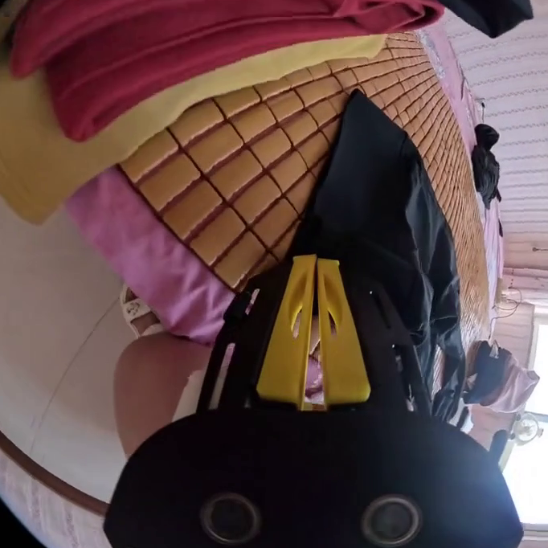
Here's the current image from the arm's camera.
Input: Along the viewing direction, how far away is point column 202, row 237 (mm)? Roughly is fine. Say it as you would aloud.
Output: One hundred forty-four millimetres
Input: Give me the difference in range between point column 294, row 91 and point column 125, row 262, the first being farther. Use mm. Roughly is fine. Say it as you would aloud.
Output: Twenty-four millimetres
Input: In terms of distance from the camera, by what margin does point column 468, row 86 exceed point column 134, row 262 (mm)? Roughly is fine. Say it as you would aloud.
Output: Six hundred sixteen millimetres
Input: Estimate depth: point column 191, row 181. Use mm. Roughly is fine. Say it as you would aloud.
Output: One hundred thirty-six millimetres
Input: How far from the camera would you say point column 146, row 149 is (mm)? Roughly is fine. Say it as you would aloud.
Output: One hundred eighteen millimetres
